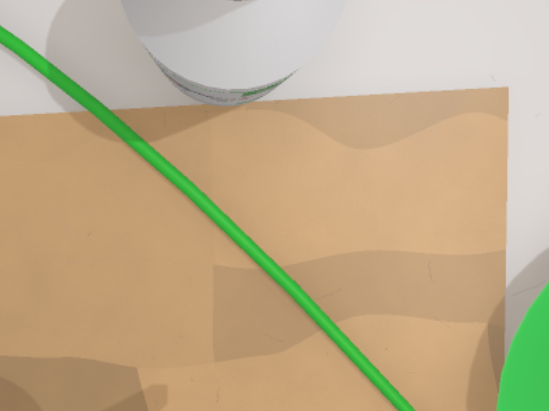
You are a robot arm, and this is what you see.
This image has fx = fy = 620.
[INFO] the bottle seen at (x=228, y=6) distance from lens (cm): 16
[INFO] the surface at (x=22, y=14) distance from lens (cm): 27
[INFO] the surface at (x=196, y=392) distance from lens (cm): 29
